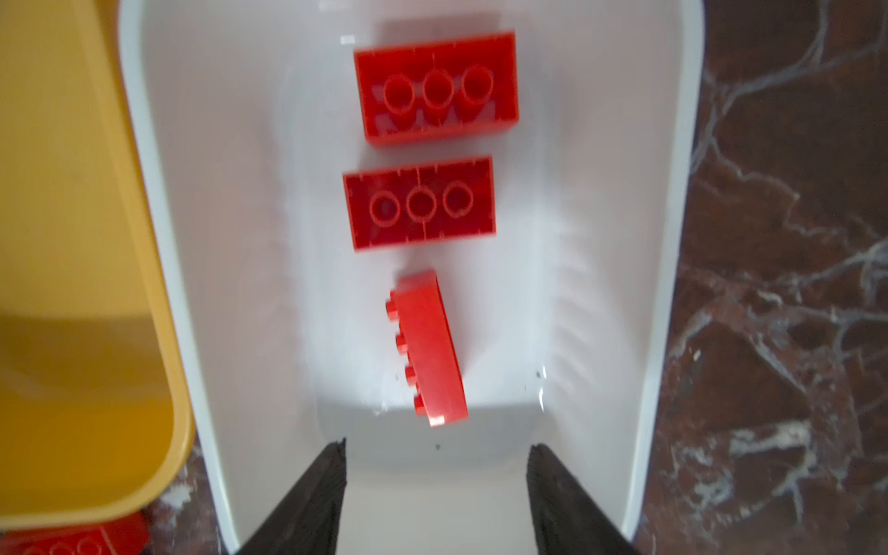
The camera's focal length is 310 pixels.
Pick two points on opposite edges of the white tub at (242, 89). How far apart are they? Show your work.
True span ≈ 16.3 cm
Edge pixels: (165, 276), (673, 276)
Span in the image = 673 - 165 = 508 px
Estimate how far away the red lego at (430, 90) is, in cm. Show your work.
True span ≈ 6.3 cm
Edge pixels: (360, 99), (516, 80)
Span in the image = √((516 - 360)² + (99 - 80)²) = 157 px
Distance from the camera = focal length × true span / span in the image = 310 × 6.3 / 157 = 12.4 cm
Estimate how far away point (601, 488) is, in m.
0.136
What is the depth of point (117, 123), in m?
0.089
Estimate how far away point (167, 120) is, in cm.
9.4
